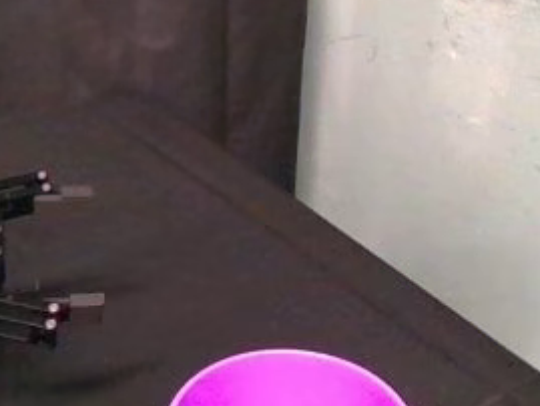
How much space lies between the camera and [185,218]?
0.68m

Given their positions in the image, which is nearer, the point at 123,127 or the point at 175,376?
the point at 175,376

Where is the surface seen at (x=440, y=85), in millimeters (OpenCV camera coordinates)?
(197, -137, 927)

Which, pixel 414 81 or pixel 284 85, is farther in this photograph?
pixel 284 85

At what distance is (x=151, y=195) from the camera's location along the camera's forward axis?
71.4 centimetres

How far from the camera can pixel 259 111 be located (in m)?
1.02

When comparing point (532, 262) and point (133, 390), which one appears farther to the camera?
point (532, 262)

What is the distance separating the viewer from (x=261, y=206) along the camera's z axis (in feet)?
2.33

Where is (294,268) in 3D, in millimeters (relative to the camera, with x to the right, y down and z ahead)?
(18, 51, 626)

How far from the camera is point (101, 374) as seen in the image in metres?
0.50

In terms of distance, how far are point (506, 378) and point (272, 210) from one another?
0.854 ft

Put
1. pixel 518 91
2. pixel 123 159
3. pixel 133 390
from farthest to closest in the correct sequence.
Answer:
pixel 518 91 > pixel 123 159 > pixel 133 390

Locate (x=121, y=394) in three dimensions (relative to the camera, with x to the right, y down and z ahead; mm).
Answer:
(-92, 119, 487)

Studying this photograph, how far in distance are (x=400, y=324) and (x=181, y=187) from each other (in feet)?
0.84

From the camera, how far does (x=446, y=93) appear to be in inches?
36.23

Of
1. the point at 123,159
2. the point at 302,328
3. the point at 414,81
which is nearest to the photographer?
the point at 302,328

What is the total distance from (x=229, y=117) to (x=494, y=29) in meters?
0.34

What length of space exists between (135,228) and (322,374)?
513 mm

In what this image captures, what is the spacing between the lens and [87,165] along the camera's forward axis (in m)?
0.76

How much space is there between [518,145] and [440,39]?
0.512 feet

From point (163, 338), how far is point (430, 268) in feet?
1.81

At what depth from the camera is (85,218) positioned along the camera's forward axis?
2.201 feet

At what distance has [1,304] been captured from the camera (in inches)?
15.79
